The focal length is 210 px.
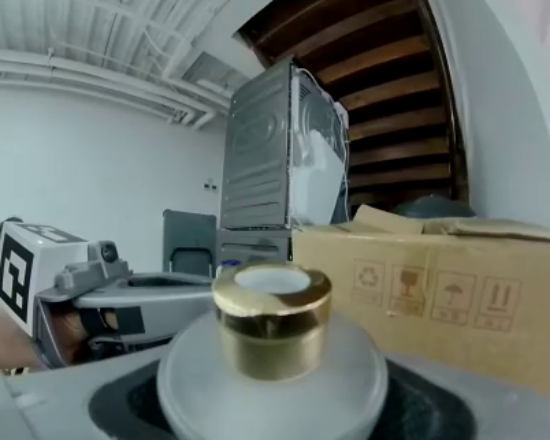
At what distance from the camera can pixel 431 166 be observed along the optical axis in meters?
1.75

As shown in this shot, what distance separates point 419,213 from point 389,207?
141.4cm

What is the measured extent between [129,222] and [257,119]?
5.907ft

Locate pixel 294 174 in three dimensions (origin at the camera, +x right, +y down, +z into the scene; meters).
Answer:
(0.082, -0.193, 0.857)

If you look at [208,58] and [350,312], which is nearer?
[350,312]

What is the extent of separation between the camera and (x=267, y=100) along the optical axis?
0.96 metres

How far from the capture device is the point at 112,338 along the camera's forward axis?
104 millimetres

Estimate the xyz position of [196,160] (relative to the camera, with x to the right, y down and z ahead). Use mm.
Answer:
(-1011, -779, 2549)

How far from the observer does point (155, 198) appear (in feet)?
7.05

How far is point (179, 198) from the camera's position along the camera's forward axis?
2363 mm

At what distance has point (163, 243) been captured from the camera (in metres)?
2.01

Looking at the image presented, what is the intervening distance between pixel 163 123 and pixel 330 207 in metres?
2.36

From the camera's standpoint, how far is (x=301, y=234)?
39.9cm

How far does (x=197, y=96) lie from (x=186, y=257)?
6.062 feet

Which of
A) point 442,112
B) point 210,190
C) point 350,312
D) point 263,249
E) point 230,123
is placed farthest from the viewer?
point 210,190

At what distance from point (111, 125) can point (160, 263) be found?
5.347 ft

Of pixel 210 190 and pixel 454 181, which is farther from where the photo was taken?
pixel 210 190

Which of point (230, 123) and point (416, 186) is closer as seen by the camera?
point (230, 123)

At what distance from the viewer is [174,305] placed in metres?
0.12

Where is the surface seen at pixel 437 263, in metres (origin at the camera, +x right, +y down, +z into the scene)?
(0.210, 0.052, 0.222)

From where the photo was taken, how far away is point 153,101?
2055mm

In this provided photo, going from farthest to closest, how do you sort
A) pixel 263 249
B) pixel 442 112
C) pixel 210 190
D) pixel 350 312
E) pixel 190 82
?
pixel 210 190, pixel 190 82, pixel 442 112, pixel 263 249, pixel 350 312

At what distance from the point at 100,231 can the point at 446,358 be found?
8.231ft
